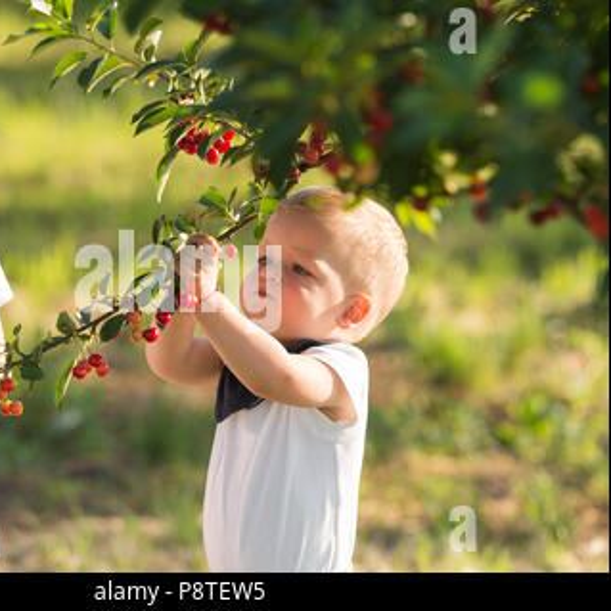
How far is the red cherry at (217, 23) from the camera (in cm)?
309.4
